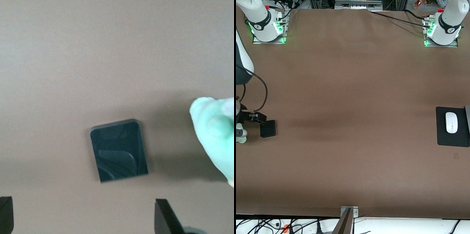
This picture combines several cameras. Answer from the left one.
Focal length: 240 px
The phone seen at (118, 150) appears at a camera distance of 354 millimetres.
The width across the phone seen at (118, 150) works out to 73 millimetres.
